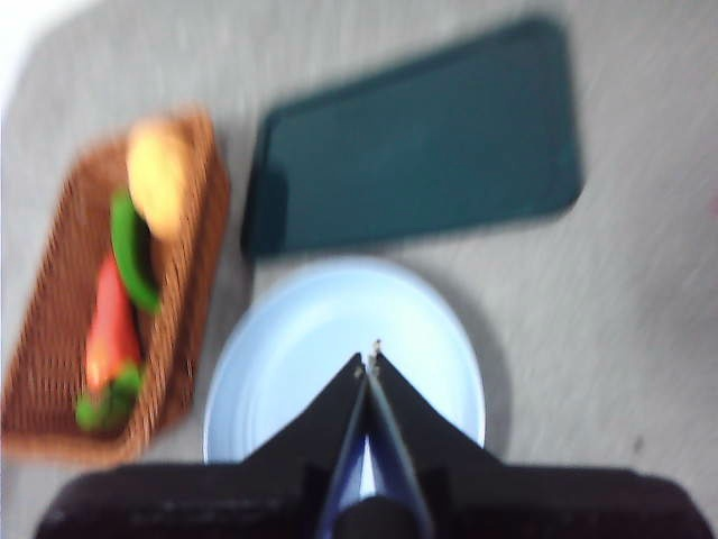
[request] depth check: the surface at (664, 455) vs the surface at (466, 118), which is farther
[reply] The surface at (466, 118)
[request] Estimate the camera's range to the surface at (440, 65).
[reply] 0.383 m
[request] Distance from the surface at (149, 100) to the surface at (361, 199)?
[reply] 0.353 m
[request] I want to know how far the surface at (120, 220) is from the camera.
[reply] 0.421 m
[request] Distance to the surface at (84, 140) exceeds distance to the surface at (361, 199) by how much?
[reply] 0.254 m
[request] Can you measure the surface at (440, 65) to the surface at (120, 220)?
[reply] 0.286 m
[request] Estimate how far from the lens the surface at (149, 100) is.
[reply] 0.588 m
